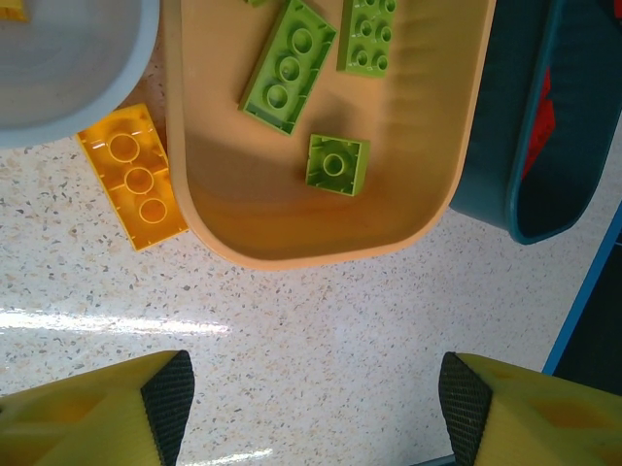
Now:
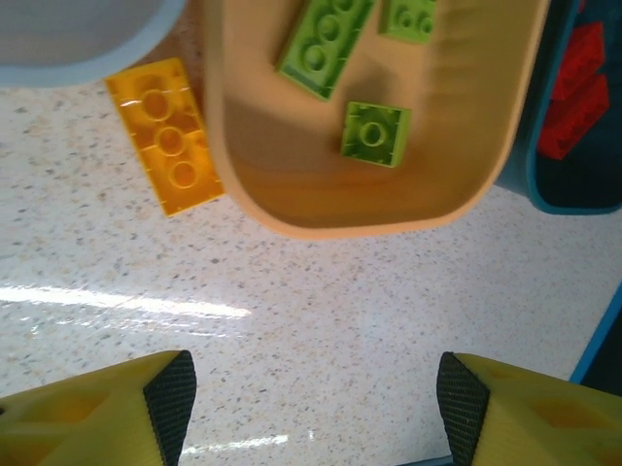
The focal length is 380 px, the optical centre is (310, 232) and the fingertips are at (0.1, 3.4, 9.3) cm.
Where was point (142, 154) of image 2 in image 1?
[111, 194]
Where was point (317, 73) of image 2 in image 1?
[279, 110]
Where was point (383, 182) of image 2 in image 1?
[347, 207]
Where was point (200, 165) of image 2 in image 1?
[169, 201]
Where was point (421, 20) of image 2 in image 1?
[377, 58]
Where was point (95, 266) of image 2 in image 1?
[68, 299]
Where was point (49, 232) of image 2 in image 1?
[20, 269]
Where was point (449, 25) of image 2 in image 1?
[403, 60]
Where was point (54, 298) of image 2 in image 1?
[26, 332]
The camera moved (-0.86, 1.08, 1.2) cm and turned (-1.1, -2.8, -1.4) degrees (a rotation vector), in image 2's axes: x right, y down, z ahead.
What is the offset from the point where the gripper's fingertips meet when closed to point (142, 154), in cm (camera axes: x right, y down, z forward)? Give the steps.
Same point in image 1: (111, 194)
Lens distortion: small
With the camera's turn undone = (111, 194) rotated by (1.1, 2.8, 1.4) degrees = (135, 183)
Parallax in y = 183 - 154 = 29 px
Pixels from centre = 183 - 232 = -49 px
Depth = (focal length * move down - pixels from centre * move ahead) / parallax = (380 * 1.08 - (-49) * 1.2) / 29 = (410.4 - (-58.8)) / 29 = 469.2 / 29 = 16.2 cm
Right of the camera = (x - centre x) * depth / focal length = (142 - 310) * 16.2 / 380 = -7.2 cm
Down from the camera = (y - centre y) * depth / focal length = (154 - 232) * 16.2 / 380 = -3.3 cm
Offset = (right, down, depth) - fingertips = (-7.2, -3.3, 16.2) - (0.1, 3.4, 9.3) = (-7.3, -6.7, 6.9) cm
Between the fingers? no
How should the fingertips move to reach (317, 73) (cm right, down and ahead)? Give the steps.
Same point in image 1: (279, 110)
Lens distortion: small
With the camera's turn undone = (279, 110) rotated by (1.1, 2.8, 1.4) degrees = (301, 102)
Parallax in y = 102 - 73 = 29 px
Pixels from centre = 102 - 232 = -130 px
Depth = (focal length * move down - pixels from centre * move ahead) / parallax = (380 * 1.08 - (-130) * 1.2) / 29 = (410.4 - (-156)) / 29 = 566.4 / 29 = 19.5 cm
Right of the camera = (x - centre x) * depth / focal length = (317 - 310) * 19.5 / 380 = 0.4 cm
Down from the camera = (y - centre y) * depth / focal length = (73 - 232) * 19.5 / 380 = -8.2 cm
Offset = (right, down, depth) - fingertips = (0.4, -8.2, 19.5) - (0.1, 3.4, 9.3) = (0.3, -11.6, 10.2) cm
Between the fingers? no
